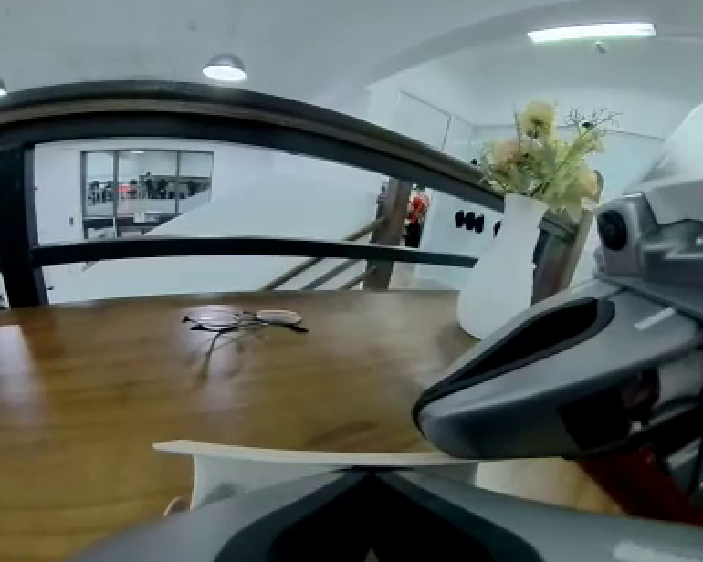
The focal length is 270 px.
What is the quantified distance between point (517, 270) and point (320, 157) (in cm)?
35.9

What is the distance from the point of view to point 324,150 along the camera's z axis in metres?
0.463

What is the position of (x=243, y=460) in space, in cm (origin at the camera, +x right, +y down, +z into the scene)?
(-4.9, 7.6, 10.0)

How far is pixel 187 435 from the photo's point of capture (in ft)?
0.468

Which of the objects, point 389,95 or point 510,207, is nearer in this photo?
point 510,207

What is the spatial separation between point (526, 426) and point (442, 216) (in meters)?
4.151

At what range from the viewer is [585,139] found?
0.884 feet

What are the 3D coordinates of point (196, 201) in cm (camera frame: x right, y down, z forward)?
(-291.3, -158.7, 498.6)

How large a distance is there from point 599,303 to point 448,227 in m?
4.168

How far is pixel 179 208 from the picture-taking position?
16.095ft

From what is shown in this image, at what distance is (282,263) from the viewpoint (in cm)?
196.2

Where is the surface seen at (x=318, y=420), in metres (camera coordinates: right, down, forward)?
(-0.024, 0.097, 0.177)

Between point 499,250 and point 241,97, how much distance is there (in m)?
0.424

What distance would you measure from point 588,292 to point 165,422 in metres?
0.254

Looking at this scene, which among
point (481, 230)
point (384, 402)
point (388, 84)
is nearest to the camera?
point (384, 402)

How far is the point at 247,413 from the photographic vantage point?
0.172 meters

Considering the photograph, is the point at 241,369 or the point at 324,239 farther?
the point at 324,239

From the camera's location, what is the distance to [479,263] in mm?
377

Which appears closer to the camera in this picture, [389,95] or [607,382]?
[607,382]

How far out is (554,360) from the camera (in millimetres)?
75

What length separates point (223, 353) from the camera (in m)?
0.237

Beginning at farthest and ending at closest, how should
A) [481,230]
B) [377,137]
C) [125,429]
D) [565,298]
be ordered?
[481,230] > [377,137] > [125,429] > [565,298]

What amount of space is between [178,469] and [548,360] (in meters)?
0.188
